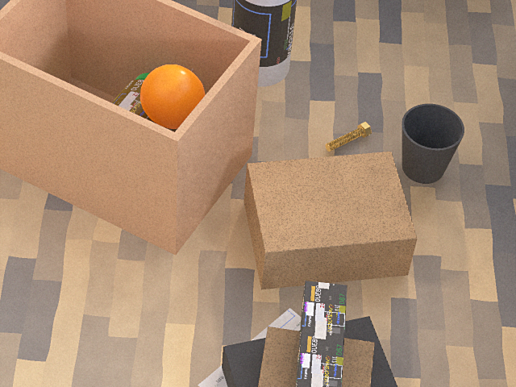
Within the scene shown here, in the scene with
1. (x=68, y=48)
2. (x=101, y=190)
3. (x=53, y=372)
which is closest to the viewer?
(x=53, y=372)

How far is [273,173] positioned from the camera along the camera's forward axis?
1.668m

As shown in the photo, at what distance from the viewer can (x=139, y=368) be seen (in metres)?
1.564

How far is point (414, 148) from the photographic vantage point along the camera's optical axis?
1719 mm

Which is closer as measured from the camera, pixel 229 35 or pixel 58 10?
pixel 229 35

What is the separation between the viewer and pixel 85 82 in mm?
1851

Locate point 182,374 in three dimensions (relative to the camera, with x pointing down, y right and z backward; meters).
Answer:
(0.217, -0.090, -1.563)

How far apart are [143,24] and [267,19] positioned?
7.01 inches

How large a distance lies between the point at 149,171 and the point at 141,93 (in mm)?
108

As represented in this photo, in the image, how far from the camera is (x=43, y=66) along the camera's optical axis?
176.9 centimetres

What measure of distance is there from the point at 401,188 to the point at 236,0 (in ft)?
1.153

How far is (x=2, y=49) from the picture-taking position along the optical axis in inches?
64.99

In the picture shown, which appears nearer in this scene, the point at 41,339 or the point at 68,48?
the point at 41,339

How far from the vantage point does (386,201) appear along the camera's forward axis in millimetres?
1650

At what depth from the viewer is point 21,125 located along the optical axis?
1649 millimetres

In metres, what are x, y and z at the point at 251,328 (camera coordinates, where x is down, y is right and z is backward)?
(0.167, -0.008, -1.610)

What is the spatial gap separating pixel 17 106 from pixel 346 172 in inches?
16.68
